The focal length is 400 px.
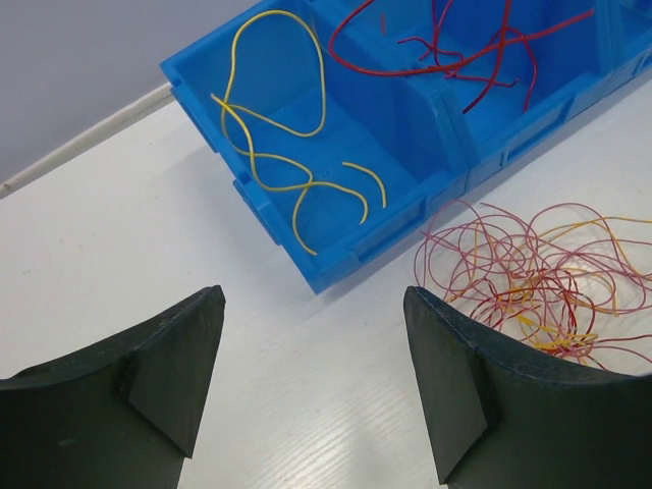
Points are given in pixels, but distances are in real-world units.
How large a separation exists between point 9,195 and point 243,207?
1.033ft

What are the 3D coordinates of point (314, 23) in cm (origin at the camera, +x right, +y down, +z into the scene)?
(-1.3, -20.9, 36.5)

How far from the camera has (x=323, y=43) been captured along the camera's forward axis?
1.224 feet

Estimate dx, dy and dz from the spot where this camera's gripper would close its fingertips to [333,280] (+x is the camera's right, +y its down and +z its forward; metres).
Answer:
(0.010, 0.008, 0.167)

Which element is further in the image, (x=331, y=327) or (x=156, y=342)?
(x=331, y=327)

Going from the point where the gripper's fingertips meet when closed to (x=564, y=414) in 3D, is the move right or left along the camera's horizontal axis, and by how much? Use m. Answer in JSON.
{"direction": "right", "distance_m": 0.037}

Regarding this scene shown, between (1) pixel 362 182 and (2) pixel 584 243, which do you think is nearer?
(2) pixel 584 243

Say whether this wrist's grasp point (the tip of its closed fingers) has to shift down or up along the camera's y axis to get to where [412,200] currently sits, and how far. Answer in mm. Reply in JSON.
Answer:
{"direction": "up", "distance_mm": 55}

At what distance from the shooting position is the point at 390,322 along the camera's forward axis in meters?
0.324

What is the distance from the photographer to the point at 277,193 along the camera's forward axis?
0.394m

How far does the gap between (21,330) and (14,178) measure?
9.32 inches

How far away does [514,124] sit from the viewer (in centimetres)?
32.0

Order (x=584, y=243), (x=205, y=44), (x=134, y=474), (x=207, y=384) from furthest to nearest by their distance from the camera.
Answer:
(x=205, y=44), (x=584, y=243), (x=207, y=384), (x=134, y=474)

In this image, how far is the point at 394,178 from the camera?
0.378 meters

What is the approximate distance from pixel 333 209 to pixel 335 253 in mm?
87

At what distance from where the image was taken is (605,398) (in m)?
0.045

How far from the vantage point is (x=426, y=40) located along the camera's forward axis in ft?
1.486

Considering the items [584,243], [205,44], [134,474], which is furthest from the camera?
[205,44]

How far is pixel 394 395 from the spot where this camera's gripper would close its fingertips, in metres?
0.185

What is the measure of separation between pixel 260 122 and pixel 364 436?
33.3 cm

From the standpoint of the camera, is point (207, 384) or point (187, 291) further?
point (187, 291)

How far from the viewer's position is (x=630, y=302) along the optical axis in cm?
29.5

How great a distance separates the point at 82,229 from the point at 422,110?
14.89 inches

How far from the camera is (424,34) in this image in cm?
45.7

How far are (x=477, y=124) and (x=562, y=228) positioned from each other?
0.426 feet

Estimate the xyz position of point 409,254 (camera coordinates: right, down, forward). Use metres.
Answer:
(0.070, 0.003, 0.348)

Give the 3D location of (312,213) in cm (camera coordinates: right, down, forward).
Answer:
(-1.6, -3.5, 37.8)
